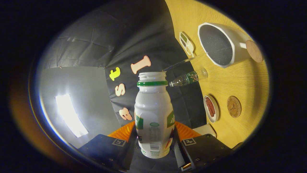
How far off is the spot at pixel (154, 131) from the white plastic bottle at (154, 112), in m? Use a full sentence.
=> The spot at pixel (154, 131) lies at a distance from the white plastic bottle at (154, 112) of about 0.031 m.
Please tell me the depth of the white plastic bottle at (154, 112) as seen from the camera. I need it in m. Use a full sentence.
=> The white plastic bottle at (154, 112) sits 0.083 m from the camera.
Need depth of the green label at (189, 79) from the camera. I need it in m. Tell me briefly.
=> The depth of the green label at (189, 79) is 0.357 m.
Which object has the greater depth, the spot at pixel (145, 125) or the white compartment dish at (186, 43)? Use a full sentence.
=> Of the spot at pixel (145, 125) and the white compartment dish at (186, 43), the one with the larger depth is the white compartment dish at (186, 43).
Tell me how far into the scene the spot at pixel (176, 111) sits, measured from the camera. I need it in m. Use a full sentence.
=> The picture puts the spot at pixel (176, 111) at a depth of 0.741 m.
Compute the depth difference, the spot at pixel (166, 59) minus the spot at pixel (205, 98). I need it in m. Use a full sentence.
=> From the camera, the spot at pixel (166, 59) is more distant than the spot at pixel (205, 98) by 0.308 m.
